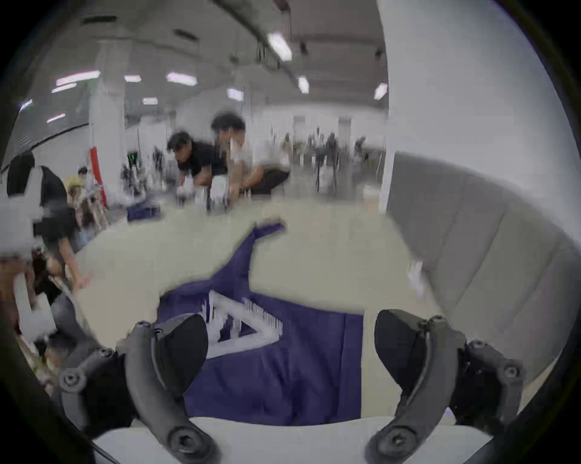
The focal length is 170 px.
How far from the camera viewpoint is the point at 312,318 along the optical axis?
374mm

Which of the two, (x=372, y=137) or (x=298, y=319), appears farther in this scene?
(x=372, y=137)

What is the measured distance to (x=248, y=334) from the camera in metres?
0.342

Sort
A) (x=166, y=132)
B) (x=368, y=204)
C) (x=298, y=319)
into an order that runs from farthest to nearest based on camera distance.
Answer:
(x=166, y=132) → (x=368, y=204) → (x=298, y=319)

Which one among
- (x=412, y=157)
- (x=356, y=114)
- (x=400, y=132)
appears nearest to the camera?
(x=412, y=157)

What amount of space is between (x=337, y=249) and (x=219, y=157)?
154.3 cm

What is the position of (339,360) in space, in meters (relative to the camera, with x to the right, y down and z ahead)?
(0.104, 0.275, 0.292)

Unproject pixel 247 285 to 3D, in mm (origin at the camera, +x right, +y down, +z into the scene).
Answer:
(-129, 157, 485)

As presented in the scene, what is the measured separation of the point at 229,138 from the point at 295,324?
1319 mm

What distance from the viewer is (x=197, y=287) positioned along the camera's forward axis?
1.449ft

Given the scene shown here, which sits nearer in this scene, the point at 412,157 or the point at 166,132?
the point at 412,157

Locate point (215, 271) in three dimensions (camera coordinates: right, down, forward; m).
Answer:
(-0.258, 0.132, 0.543)

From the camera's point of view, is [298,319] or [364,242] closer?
[298,319]

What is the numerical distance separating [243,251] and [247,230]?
20.8cm

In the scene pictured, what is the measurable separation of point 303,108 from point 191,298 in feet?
28.807

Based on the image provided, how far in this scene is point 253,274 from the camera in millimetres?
538

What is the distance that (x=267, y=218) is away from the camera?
89.6 centimetres

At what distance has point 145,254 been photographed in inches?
23.58

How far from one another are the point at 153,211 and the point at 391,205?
1.599m

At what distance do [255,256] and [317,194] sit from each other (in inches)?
103.21

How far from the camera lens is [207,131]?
7.792 metres

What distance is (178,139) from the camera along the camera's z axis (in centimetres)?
108.4

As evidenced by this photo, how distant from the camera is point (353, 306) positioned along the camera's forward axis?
0.427 m
